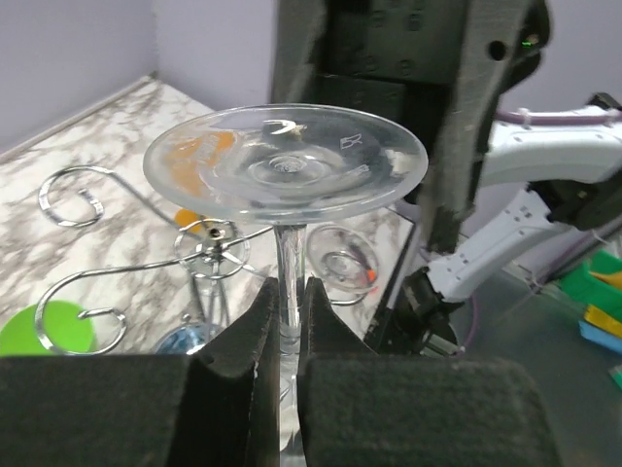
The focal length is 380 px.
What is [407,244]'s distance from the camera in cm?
82.7

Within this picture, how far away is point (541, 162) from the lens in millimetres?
344

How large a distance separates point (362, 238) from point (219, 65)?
1.692 feet

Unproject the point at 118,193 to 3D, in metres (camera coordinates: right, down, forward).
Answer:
(-0.360, -0.083, 0.695)

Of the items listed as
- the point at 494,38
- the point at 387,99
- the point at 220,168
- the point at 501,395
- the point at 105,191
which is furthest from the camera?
the point at 105,191

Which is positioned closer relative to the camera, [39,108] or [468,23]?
[468,23]

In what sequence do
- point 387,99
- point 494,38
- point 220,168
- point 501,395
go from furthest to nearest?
1. point 387,99
2. point 494,38
3. point 220,168
4. point 501,395

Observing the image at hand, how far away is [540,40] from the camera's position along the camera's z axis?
22.1 centimetres

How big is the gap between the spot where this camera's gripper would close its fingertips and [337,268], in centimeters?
58.9

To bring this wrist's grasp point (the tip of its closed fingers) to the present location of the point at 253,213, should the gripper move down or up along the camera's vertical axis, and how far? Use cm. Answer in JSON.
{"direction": "up", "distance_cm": 2.5}

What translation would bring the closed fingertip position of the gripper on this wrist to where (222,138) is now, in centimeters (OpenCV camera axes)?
(-2.3, -5.1, -2.8)

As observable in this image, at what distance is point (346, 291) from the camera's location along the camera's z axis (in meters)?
0.71

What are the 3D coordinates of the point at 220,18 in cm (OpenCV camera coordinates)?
(-19.9, -46.2, 79.6)

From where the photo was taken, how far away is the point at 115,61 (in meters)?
0.82

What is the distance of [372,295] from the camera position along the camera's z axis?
0.72 metres

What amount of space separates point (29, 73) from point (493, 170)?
2.507 feet

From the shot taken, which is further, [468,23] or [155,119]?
[155,119]

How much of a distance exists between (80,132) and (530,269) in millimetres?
1020

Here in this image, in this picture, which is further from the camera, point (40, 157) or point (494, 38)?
point (40, 157)

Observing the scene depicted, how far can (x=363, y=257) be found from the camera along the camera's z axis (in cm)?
76.8

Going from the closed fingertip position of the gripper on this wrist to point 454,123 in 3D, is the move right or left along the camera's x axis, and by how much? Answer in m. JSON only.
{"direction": "right", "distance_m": 0.052}

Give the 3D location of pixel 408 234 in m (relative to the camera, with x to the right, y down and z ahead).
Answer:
(0.209, -0.007, 0.845)

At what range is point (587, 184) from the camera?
39.8 centimetres

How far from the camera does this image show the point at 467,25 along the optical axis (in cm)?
14.2

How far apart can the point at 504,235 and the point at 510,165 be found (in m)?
0.19

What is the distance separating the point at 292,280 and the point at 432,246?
4.6cm

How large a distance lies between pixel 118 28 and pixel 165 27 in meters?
0.12
